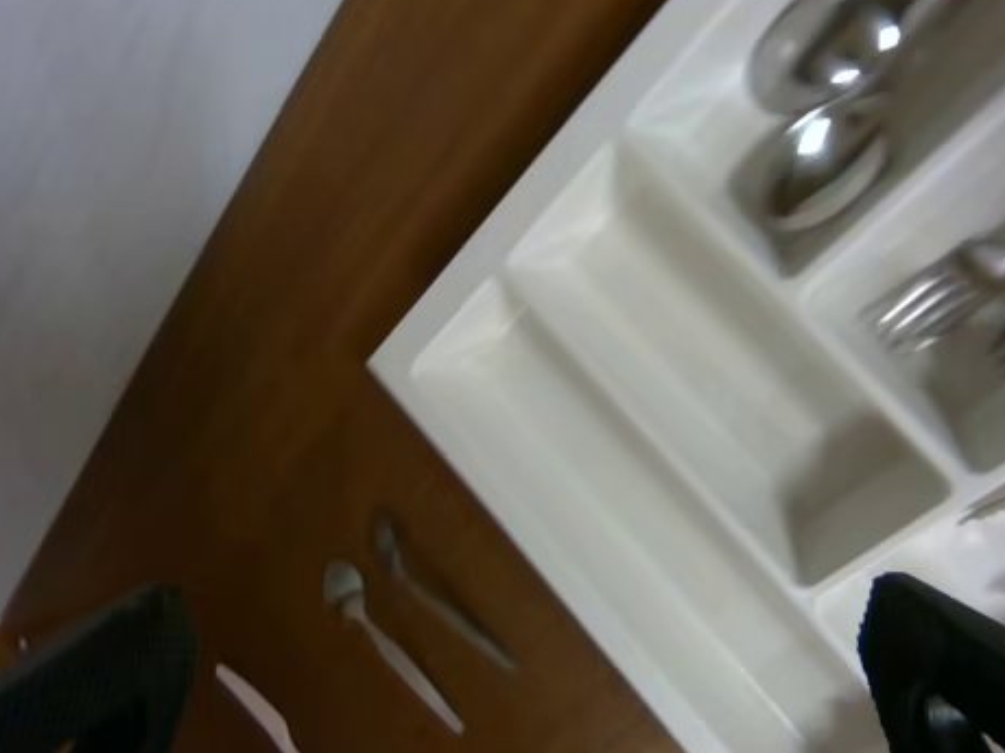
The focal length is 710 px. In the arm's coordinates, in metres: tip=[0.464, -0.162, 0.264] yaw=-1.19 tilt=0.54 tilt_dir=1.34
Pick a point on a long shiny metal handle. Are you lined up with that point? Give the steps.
Long shiny metal handle: at (387, 647)
Going straight down, the gripper lands at: (783, 361)
Offset right in the image ≈ -0.239 m
Offset up in the image ≈ -0.212 m
Image right, in the arm's axes = (cos(yaw), sin(yaw)) = (cos(-1.19), sin(-1.19)) = (0.372, -0.928)
Image up, in the arm's axes = (-sin(yaw), cos(yaw)) = (0.928, 0.372)
Move = offset right × image right + offset up × image up = -0.239 × (0.372, -0.928) + (-0.212) × (0.928, 0.372) = (-0.286, 0.143) m
Goal = tip + move = (0.464, -0.162) + (-0.286, 0.143) = (0.178, -0.019) m
Length of the move = √((-0.286)² + 0.143²) = 0.320 m
Lined up (within 0.02 m)? 0.320 ≥ 0.02, so no
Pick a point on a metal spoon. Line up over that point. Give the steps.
Metal spoon: at (829, 153)
Going straight down, the gripper lands at: (783, 361)
Offset right in the image ≈ 0.014 m
Offset up in the image ≈ 0.092 m
Image right, in the arm's axes = (cos(yaw), sin(yaw)) = (cos(-1.19), sin(-1.19)) = (0.372, -0.928)
Image up, in the arm's axes = (-sin(yaw), cos(yaw)) = (0.928, 0.372)
Move = offset right × image right + offset up × image up = 0.014 × (0.372, -0.928) + 0.092 × (0.928, 0.372) = (0.091, 0.021) m
Goal = tip + move = (0.464, -0.162) + (0.091, 0.021) = (0.555, -0.141) m
Length of the move = √(0.091² + 0.021²) = 0.093 m
Lined up before the move (within 0.02 m)? 0.093 ≥ 0.02, so no
